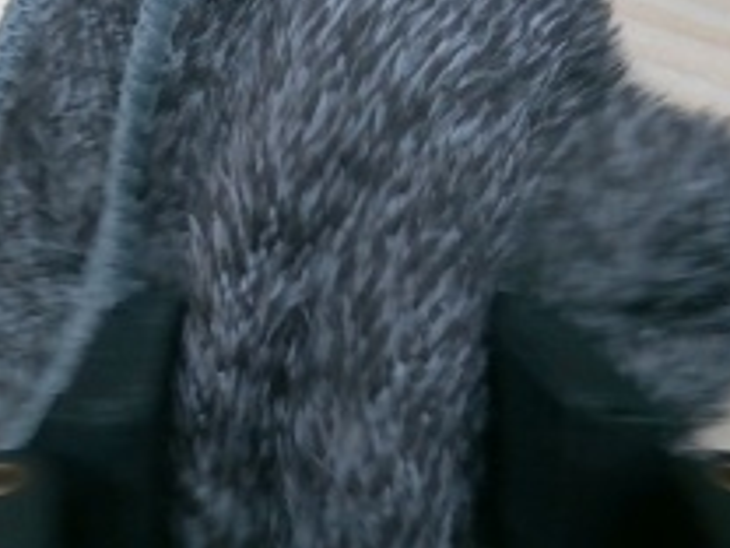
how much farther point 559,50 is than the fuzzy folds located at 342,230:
20 mm
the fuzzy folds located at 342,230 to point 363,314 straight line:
11 mm
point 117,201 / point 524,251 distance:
55 mm
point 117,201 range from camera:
101 mm
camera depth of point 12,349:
95 mm
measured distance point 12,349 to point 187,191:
31 mm
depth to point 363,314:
91 mm
